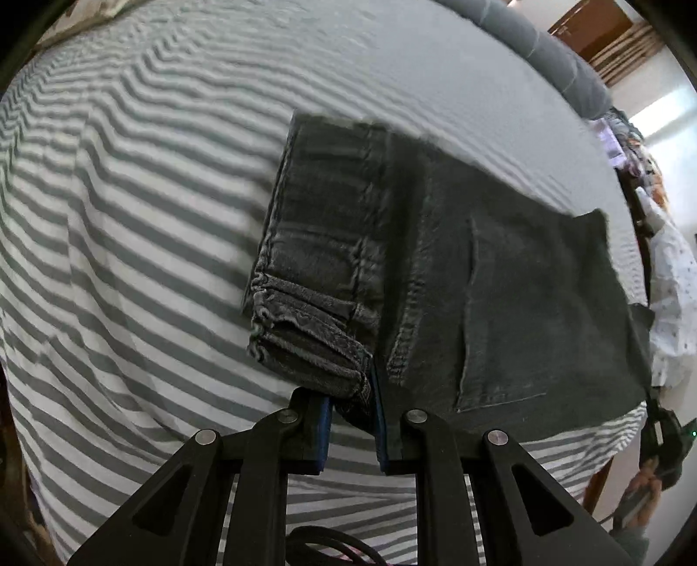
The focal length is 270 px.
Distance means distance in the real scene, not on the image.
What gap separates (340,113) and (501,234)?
0.147 meters

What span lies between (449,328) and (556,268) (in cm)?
14.6

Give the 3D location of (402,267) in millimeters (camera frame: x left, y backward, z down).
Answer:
(-28, -140, -15)

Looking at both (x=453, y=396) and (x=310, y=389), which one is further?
(x=453, y=396)

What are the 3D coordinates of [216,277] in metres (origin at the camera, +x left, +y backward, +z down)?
(0.068, -0.125, -0.009)

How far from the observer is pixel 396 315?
138 mm

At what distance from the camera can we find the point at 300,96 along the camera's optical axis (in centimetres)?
15.4

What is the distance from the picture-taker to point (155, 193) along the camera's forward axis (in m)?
0.119

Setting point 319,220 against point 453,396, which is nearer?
point 319,220

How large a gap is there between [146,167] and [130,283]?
0.241ft

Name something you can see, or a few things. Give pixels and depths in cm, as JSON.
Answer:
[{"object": "pants", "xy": [436, 270], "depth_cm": 14.9}, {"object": "striped bedsheet", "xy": [153, 218], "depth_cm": 11.7}]

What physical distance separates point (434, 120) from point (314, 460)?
0.247 m

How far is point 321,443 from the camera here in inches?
2.77

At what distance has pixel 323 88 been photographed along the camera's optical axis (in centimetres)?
16.1

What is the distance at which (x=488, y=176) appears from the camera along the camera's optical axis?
18.7 centimetres

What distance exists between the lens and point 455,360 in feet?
0.495

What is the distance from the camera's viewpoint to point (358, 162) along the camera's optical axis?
133mm

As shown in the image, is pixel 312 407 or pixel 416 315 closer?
pixel 312 407
